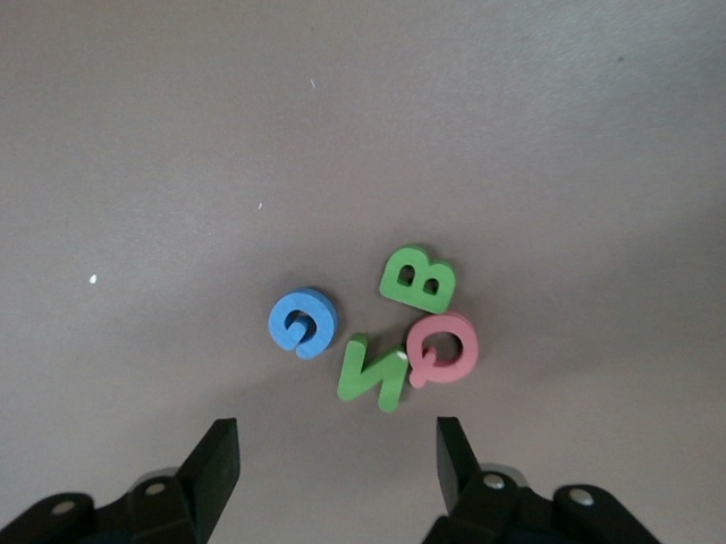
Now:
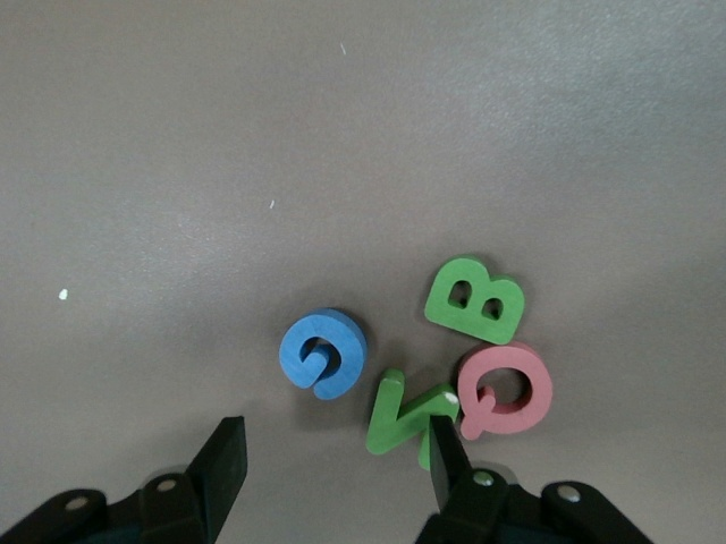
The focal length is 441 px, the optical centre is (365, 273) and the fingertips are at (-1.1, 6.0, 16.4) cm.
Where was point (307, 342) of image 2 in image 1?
[290, 314]
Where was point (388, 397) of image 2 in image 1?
[354, 355]
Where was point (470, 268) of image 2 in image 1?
[413, 255]
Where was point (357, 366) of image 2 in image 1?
[329, 332]
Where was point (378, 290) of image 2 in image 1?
[344, 273]
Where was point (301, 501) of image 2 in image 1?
[289, 440]
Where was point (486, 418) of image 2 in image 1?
[429, 371]
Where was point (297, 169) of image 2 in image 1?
[279, 178]
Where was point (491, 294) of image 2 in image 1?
[430, 275]
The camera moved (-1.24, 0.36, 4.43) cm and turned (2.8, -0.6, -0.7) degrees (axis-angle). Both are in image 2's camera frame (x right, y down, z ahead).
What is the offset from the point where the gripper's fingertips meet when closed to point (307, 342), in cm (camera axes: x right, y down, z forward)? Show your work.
In image 1: (290, 314)
Lens distortion: small
Corrected for the turn = (290, 314) rotated by (-2.8, 0.6, 0.7) degrees = (294, 335)
Parallax in x = 294 − 307 = -13 px
Pixels from centre = 294 − 365 = -71 px
Depth = (focal length × move right − pixels from centre × move ahead) ÷ parallax = (441 × (-1.24) − (-71) × 4.43) ÷ (-13) = (-546.84 − (-314.53)) ÷ (-13) = -232.31 ÷ (-13) = 17.9 cm
Right of the camera = (x − centre x) × depth ÷ focal length = (307 − 365) × 17.9 ÷ 441 = -2.4 cm
Down from the camera = (y − centre y) × depth ÷ focal length = (342 − 273) × 17.9 ÷ 441 = 2.8 cm
Offset = (right, down, depth) − fingertips = (-2.4, 2.8, 17.9) − (-1.1, 6.0, 16.4) = (-1.3, -3.2, 1.5) cm
Between the fingers? no
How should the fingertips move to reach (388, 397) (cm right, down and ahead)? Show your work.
In image 1: (354, 355)
Lens distortion: small
Corrected for the turn = (354, 355) rotated by (-2.8, 0.6, 0.7) degrees = (357, 377)
Parallax in x = 357 − 388 = -31 px
Pixels from centre = 357 − 365 = -8 px
Depth = (focal length × move right − pixels from centre × move ahead) ÷ parallax = (441 × (-1.24) − (-8) × 4.43) ÷ (-31) = (-546.84 − (-35.44)) ÷ (-31) = -511.4 ÷ (-31) = 16.5 cm
Right of the camera = (x − centre x) × depth ÷ focal length = (388 − 365) × 16.5 ÷ 441 = 0.9 cm
Down from the camera = (y − centre y) × depth ÷ focal length = (397 − 273) × 16.5 ÷ 441 = 4.6 cm
Offset = (right, down, depth) − fingertips = (0.9, 4.6, 16.5) − (-1.1, 6.0, 16.4) = (2.0, -1.4, 0.1) cm
Between the fingers? maybe
